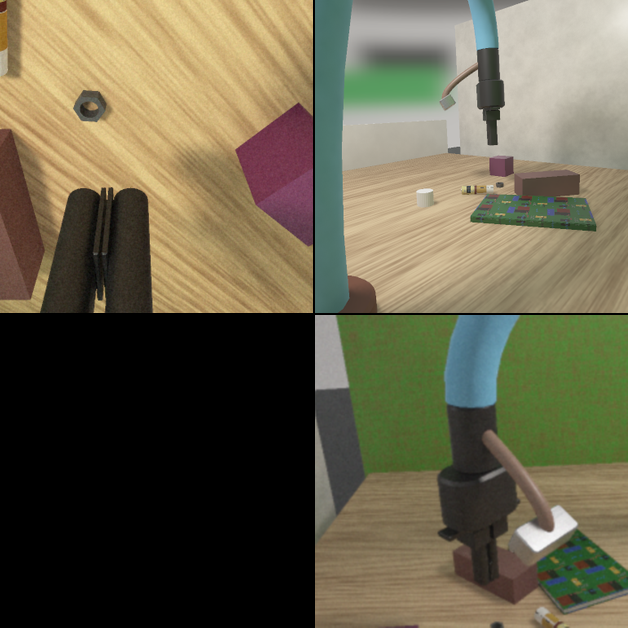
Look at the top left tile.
For alignment with the block located at (306, 177), the direction of travel is right.
For the fingertips to be even with the nut located at (86, 112), the arm must advance 3.6 inches.
For the fingertips to be even with the block located at (306, 177), the arm must advance 1.8 inches.
To bring the tool in line with the nut located at (86, 112), nudge it left.
